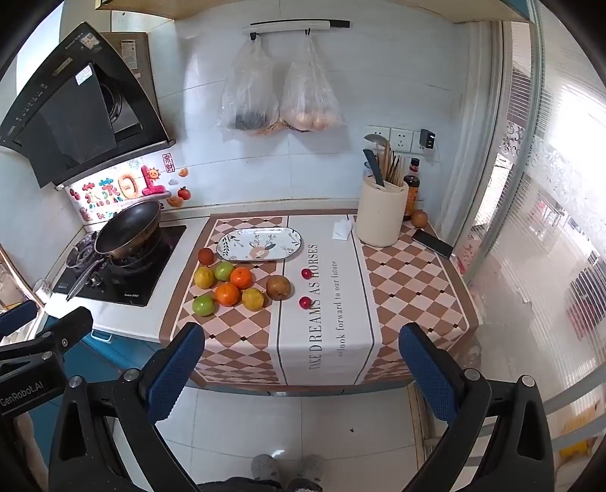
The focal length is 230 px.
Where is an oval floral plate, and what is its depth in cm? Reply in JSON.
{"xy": [264, 243], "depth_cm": 76.6}
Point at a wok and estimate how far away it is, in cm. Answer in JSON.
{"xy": [127, 231], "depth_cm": 75.6}
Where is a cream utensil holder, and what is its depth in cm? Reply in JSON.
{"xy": [381, 205], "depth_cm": 64.4}
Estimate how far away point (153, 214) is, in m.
0.76
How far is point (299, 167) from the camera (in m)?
0.80
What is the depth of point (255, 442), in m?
0.89
